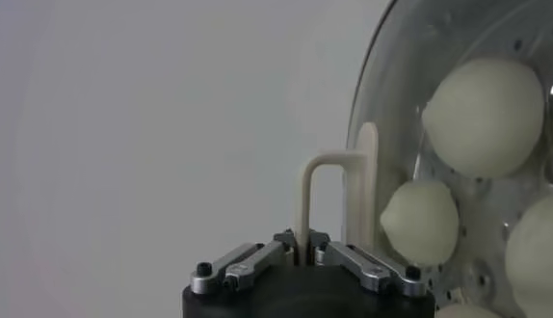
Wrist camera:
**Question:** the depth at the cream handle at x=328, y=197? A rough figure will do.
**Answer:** around 51cm

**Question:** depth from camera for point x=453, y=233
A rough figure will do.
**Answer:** around 23cm

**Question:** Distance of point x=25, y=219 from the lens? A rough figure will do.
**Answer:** around 49cm

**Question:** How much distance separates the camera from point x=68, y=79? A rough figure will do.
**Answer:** around 49cm

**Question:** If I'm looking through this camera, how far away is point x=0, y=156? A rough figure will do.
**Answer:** around 49cm

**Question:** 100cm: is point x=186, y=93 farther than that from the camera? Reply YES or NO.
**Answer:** NO

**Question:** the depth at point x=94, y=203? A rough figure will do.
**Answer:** around 50cm

